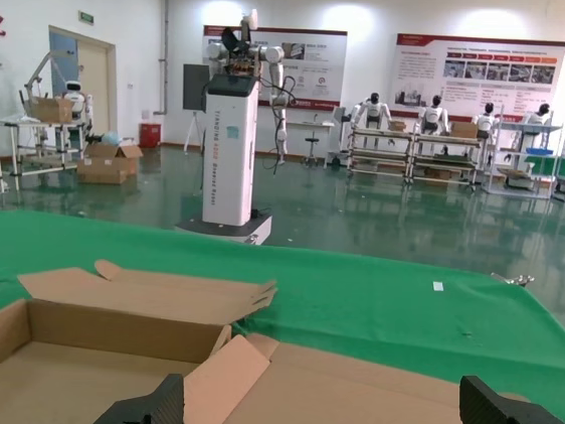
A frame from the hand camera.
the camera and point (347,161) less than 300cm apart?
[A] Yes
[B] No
[B] No
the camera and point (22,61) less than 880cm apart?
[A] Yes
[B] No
[A] Yes
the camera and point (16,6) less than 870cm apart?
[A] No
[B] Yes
[B] Yes
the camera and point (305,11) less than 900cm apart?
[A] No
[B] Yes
[B] Yes
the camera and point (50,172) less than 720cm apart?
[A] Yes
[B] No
[A] Yes
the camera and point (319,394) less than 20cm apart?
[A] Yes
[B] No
[B] No
